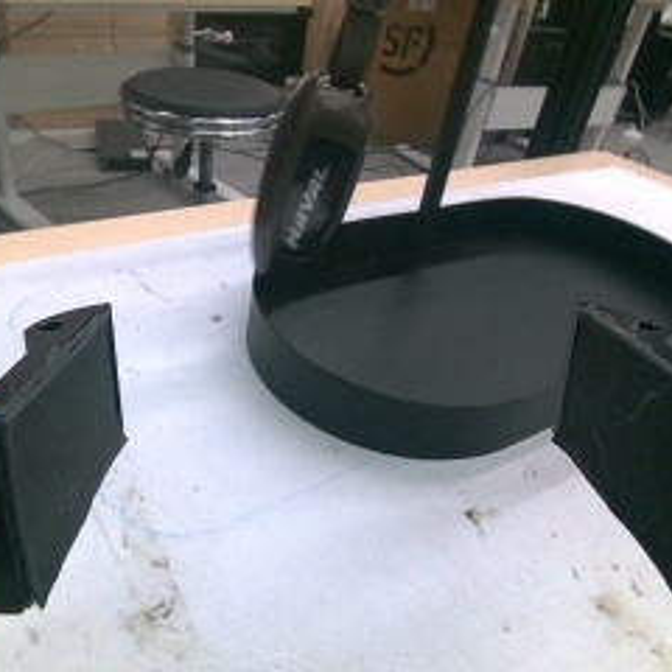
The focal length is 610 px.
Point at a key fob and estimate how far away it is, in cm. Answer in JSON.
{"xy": [323, 127], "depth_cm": 24.6}
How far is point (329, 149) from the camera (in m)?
0.25
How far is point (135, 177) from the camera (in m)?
2.06
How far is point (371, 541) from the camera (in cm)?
21.4
